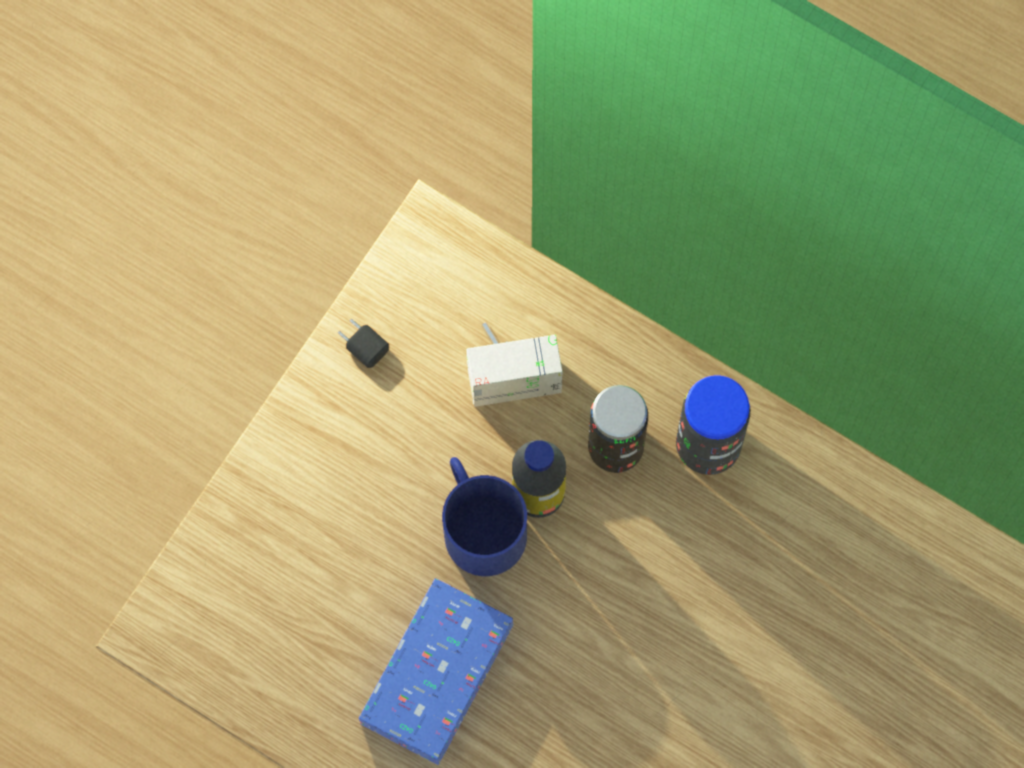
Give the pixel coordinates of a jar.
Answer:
(713,425)

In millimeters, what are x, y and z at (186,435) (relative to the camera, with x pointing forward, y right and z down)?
(3981, -463, 73)

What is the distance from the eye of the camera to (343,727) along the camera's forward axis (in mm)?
2955

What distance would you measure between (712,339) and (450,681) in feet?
3.574

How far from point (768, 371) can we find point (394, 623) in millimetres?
1044

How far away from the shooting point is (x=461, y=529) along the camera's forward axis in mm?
3012

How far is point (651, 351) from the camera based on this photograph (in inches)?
120.92

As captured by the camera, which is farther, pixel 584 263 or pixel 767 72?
pixel 584 263

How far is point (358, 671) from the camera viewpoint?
2.972 metres

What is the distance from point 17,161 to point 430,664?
1.467 meters

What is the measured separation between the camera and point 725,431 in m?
2.886

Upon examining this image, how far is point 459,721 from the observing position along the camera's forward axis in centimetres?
293.3

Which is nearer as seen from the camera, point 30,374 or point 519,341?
point 519,341

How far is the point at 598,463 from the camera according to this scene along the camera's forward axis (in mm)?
3017

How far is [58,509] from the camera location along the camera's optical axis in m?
3.951

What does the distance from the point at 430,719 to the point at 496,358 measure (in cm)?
38.9

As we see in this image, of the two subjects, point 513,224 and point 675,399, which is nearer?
point 675,399

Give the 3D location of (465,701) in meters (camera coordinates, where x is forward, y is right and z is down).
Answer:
(2.923, -0.049, 0.331)
